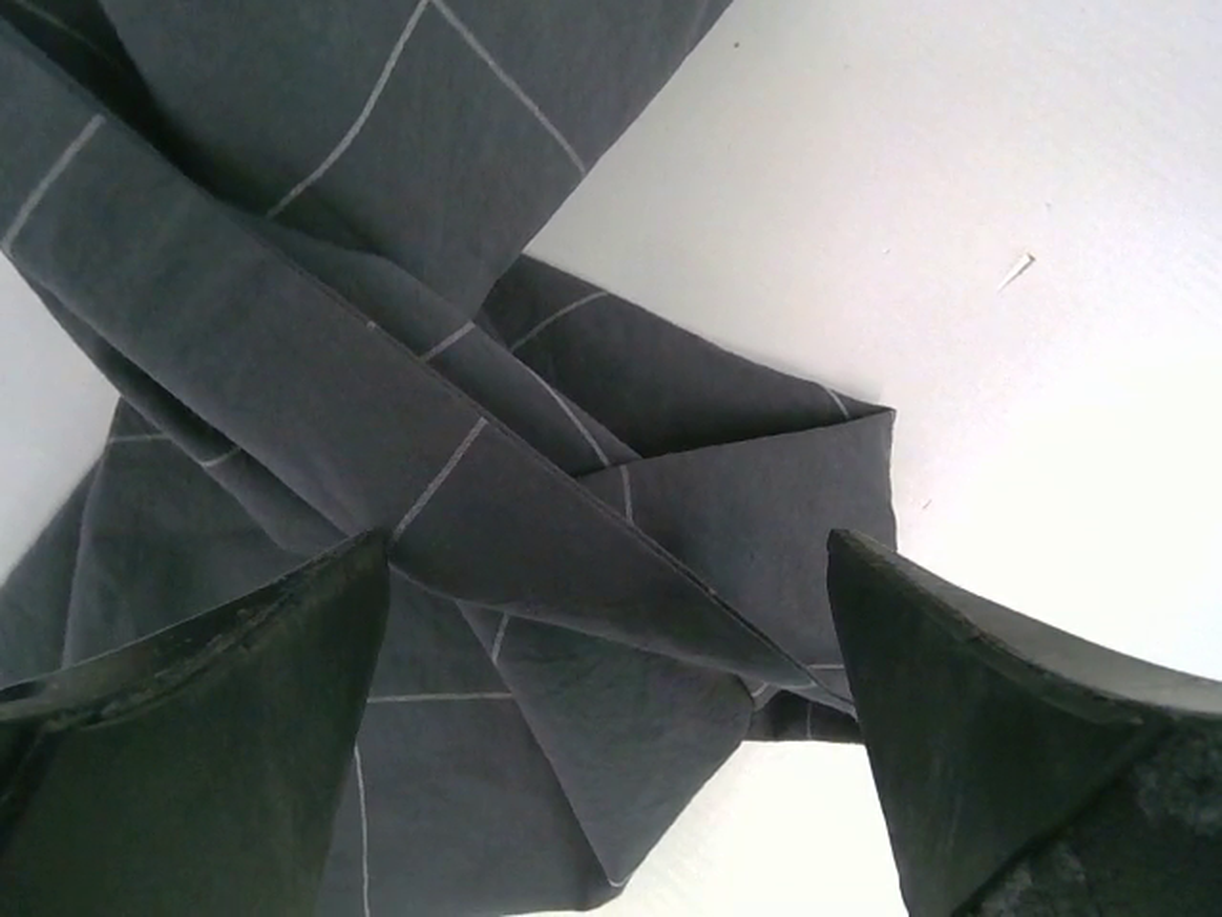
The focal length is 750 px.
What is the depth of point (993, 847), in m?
0.09
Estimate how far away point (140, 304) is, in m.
0.14
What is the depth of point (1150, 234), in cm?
22.5
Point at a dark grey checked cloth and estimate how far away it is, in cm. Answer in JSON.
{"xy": [273, 209], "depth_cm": 15.1}
